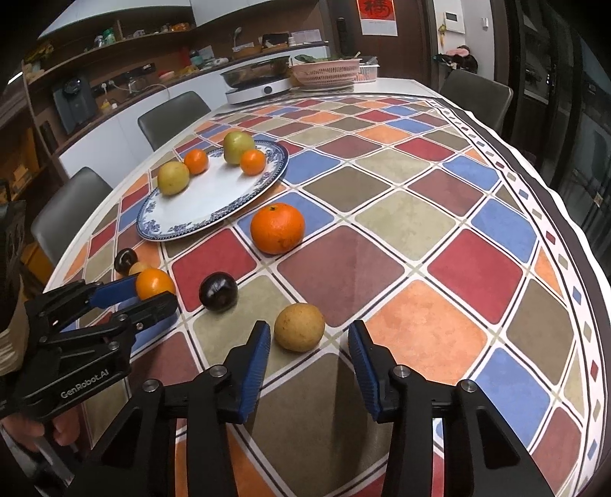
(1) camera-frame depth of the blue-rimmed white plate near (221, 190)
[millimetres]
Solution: 262 mm.
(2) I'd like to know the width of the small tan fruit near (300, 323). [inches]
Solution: 1.0 in.
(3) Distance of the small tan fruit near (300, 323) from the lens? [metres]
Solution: 0.117 m.
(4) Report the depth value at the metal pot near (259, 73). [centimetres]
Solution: 56.8 cm.
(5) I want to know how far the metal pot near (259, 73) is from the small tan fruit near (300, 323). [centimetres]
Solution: 80.5 cm.
